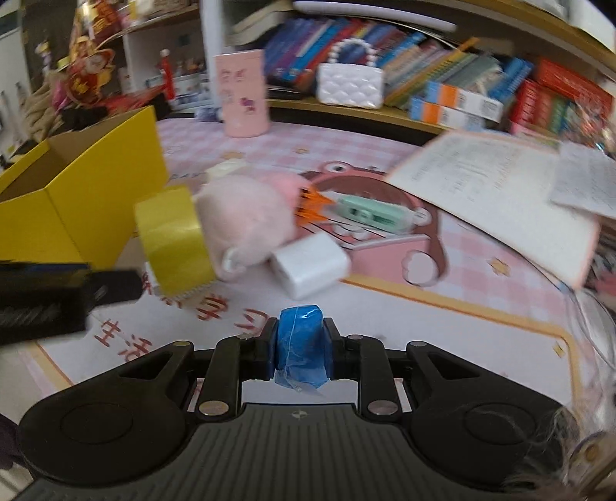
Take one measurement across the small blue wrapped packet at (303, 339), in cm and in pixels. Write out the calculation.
Actual size ≈ 3.6 cm
Edge pixels: (302, 385), (304, 305)
Size in pixels = √((304 - 302)² + (385 - 305)²) = 80 px
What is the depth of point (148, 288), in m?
0.24
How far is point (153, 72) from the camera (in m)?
0.74
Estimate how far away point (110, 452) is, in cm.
3.6
